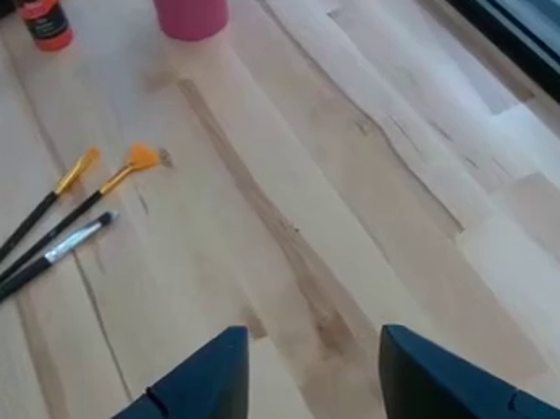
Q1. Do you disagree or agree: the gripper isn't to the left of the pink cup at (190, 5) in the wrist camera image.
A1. agree

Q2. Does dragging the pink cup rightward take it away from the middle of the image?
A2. no

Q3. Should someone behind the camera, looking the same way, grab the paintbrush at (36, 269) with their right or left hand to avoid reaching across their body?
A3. left

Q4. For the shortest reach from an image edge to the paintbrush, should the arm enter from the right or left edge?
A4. left

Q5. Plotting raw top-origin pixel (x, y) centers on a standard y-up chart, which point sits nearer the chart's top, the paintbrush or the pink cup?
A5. the paintbrush

